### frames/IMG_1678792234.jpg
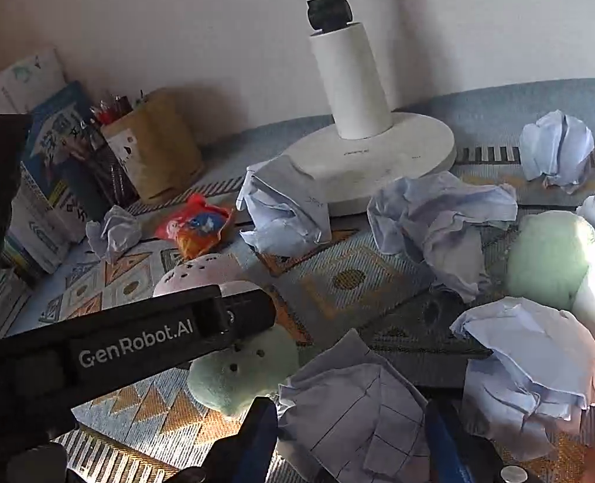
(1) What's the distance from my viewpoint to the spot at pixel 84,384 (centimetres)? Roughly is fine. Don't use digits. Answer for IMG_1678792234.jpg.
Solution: seven centimetres
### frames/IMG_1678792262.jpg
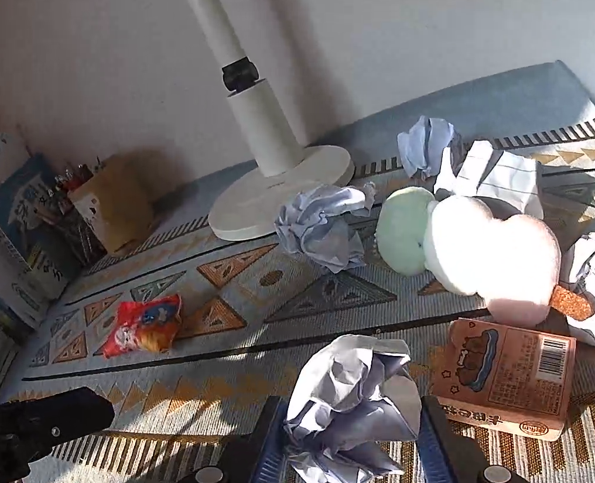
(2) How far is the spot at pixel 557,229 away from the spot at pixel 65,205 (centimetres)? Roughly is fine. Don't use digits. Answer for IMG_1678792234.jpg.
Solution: fifty-four centimetres
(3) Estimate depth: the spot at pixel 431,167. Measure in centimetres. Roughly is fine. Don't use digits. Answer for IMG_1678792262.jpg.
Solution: twenty-seven centimetres
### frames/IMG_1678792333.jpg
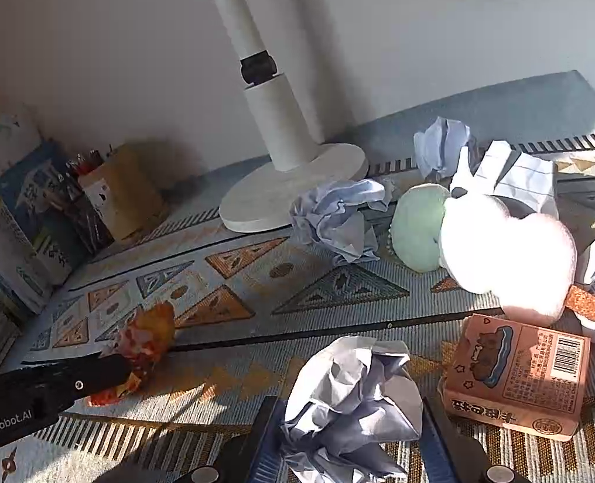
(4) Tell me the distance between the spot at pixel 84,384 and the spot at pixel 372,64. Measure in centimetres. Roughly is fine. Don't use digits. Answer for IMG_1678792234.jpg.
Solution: twenty-nine centimetres
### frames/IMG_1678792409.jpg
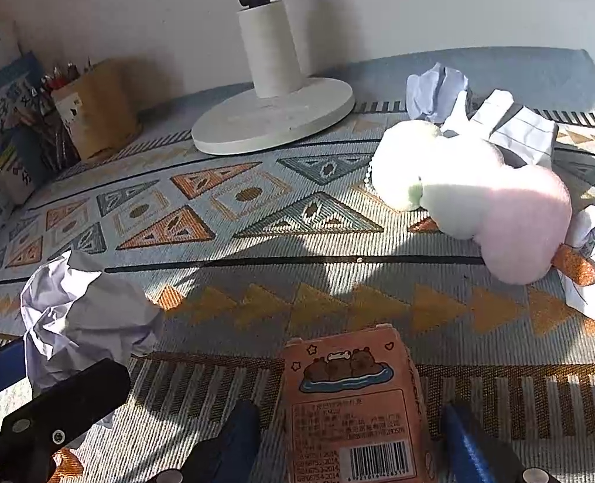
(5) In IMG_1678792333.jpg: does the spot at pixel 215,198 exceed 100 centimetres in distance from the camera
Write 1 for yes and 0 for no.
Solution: 0
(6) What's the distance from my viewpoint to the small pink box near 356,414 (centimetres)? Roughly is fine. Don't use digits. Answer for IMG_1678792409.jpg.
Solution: ten centimetres
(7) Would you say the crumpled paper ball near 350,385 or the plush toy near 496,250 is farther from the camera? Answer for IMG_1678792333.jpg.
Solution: the plush toy
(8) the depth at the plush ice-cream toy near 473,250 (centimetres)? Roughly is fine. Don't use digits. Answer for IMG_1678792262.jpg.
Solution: fifteen centimetres
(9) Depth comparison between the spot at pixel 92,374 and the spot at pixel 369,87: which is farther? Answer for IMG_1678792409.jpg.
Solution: the spot at pixel 369,87
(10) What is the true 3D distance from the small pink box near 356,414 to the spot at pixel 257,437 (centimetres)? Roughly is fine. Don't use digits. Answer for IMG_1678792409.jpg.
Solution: four centimetres
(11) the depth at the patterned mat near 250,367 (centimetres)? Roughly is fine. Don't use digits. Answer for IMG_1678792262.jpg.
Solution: twenty centimetres
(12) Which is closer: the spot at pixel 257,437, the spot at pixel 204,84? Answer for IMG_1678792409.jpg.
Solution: the spot at pixel 257,437
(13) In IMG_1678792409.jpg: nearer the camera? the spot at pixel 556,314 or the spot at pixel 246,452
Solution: the spot at pixel 246,452
